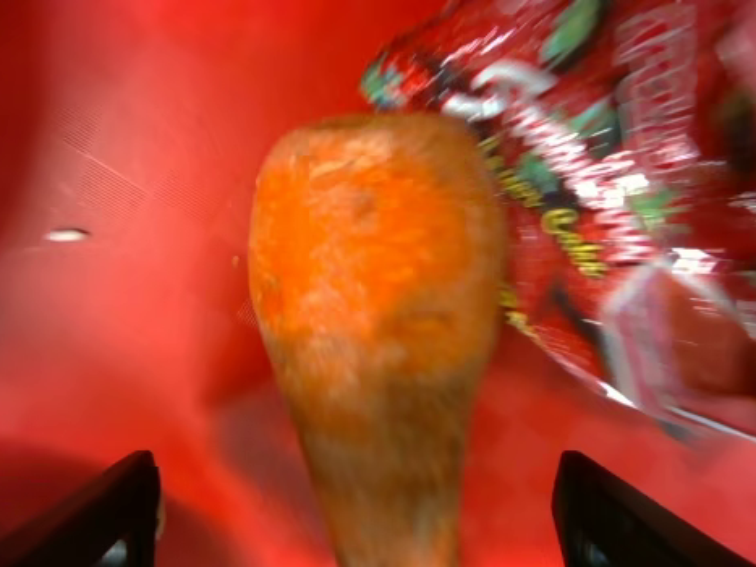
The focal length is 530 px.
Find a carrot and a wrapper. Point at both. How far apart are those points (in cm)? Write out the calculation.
Carrot: pixel (378, 229), depth ≈ 6.4 cm
Wrapper: pixel (661, 289), depth ≈ 9.6 cm
Difference in the image plane ≈ 5.4 cm
Depth difference = 9.6 - 6.4 = 3.2 cm
Straight-line distance = sqrt(difference in the image plane^2 + depth difference^2) = sqrt(5.4^2 + 3.2^2) = 6.3 cm
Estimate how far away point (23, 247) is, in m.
0.100
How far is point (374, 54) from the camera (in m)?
0.092
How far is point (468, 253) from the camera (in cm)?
6.8
